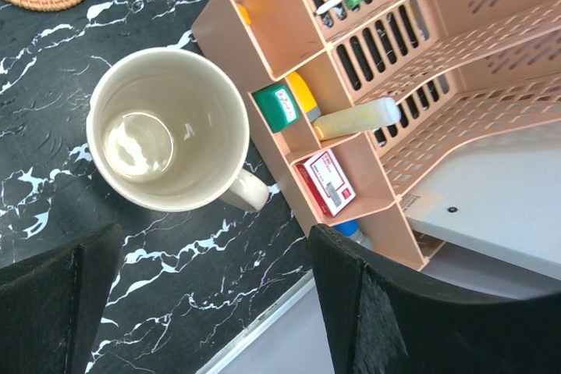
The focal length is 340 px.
[request] Tell me: right or left, which way does the upright cream mug seen at (168, 128) have to move to be centred across the width of the photo?
[reply] right
[request] The peach organiser seen at (222, 34) needs to end up where the upright cream mug seen at (168, 128) is; how far left/right, up/down and forward/back should it go by the camera's axes? (in cm)
[reply] left 5.0 cm, down 7.6 cm, forward 2.5 cm
